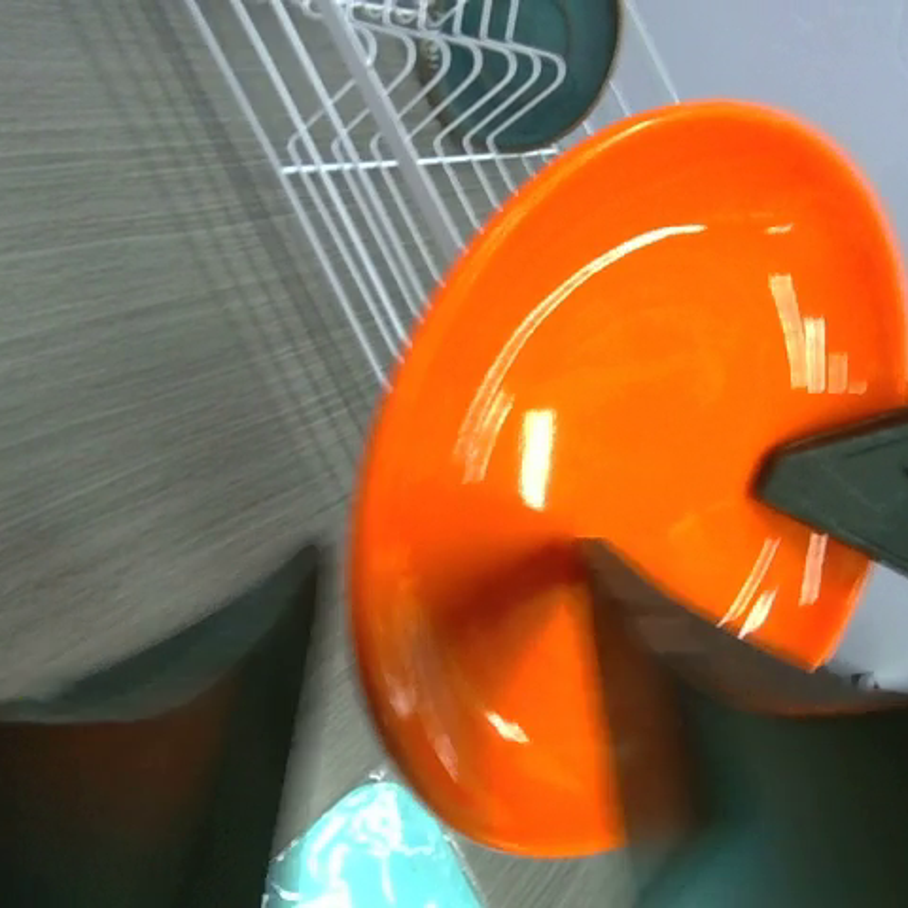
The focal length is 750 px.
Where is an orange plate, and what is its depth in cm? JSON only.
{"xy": [681, 303], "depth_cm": 15.4}
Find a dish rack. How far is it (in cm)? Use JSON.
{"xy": [390, 112], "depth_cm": 29.9}
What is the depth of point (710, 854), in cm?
7.0
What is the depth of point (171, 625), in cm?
29.0
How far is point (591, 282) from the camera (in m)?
0.14
